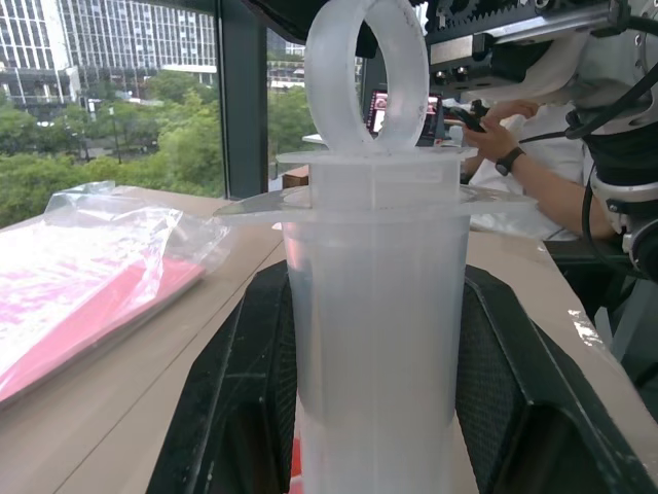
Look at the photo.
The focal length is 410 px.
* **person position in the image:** (523, 154)
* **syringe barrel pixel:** (374, 310)
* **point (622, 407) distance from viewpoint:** 314 millimeters
